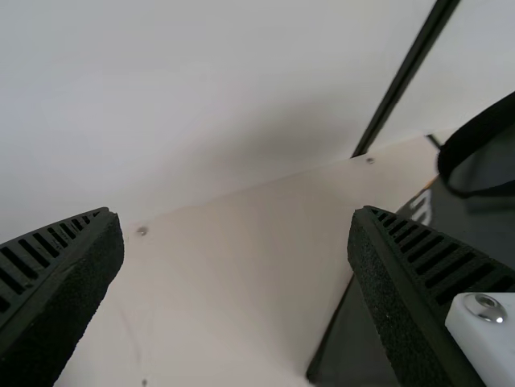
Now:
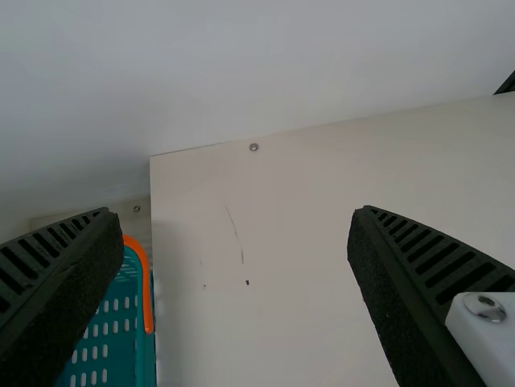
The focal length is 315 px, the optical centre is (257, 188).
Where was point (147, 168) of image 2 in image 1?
hidden
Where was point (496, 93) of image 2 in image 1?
[352, 156]
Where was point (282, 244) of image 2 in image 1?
[178, 333]
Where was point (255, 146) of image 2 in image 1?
[144, 230]
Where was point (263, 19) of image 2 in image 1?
[126, 129]
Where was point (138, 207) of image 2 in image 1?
hidden
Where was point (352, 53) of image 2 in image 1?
[220, 145]
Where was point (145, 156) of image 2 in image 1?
hidden
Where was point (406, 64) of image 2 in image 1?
[271, 147]
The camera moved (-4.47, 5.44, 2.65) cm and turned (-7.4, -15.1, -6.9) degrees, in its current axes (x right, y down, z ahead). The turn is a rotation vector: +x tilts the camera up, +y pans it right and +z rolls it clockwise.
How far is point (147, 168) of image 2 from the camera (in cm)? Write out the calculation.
In image 1: hidden, so can't triangulate
Depth ≈ 53.4 cm
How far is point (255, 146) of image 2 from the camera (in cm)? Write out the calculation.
In image 1: (144, 230)
Lens distortion: small
Without the rotation = (144, 230) rotated by (7.4, 15.1, 6.9) degrees = (230, 180)
Shift in y = 180 - 146 = 34 px
Pixels from centre = 180 - 188 = -8 px
Depth = (focal length · move down - pixels from centre · move ahead) / shift = (315 · 5.44 - (-8) · 2.65) / 34 = (1713.6 - (-21.2)) / 34 = 1734.8 / 34 = 51.0 cm
